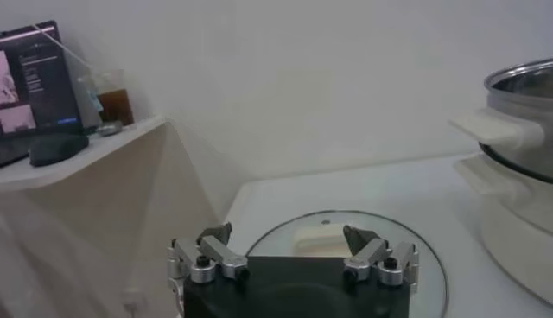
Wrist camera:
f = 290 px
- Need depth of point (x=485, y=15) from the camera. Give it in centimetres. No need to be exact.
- Close to 55 centimeters.
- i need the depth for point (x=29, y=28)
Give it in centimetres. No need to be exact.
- Estimated at 65 centimeters.
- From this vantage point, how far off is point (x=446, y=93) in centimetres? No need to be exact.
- 61 centimeters.
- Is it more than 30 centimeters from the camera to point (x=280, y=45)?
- Yes.
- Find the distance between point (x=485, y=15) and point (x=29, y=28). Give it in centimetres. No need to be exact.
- It comes to 99 centimeters.
